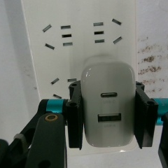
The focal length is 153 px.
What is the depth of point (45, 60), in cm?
12.3
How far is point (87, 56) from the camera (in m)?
0.12
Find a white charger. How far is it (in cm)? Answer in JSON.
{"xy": [108, 105], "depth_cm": 8.4}
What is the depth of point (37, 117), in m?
0.08
